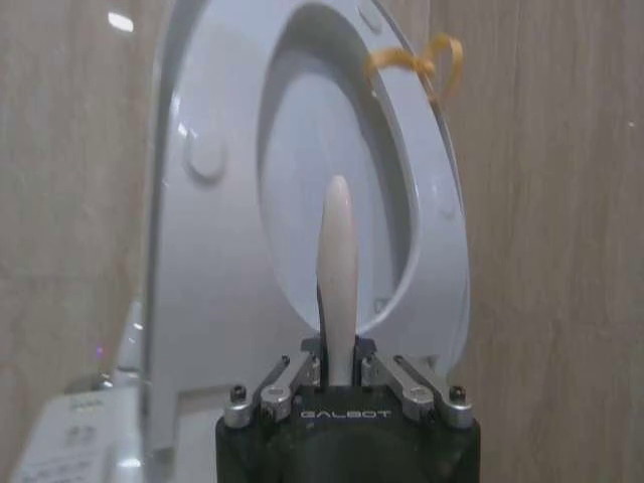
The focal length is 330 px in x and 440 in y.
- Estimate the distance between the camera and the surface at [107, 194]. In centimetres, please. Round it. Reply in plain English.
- The range from the camera to the surface at [107, 194] is 50 cm.
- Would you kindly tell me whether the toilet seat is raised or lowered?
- The toilet seat is raised.
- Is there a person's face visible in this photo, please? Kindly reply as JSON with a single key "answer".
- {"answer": "no"}
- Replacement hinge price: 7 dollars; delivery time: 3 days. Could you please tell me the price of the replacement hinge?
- 7 dollars
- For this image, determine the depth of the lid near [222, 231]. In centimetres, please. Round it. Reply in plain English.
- The distance from the camera to the lid near [222, 231] is 28 cm.
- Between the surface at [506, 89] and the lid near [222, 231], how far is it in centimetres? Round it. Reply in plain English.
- The 3D distance between the lid near [222, 231] and the surface at [506, 89] comes to 68 cm.
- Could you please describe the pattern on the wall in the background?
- The wall has a brownish, wood-like pattern with faint streaks.
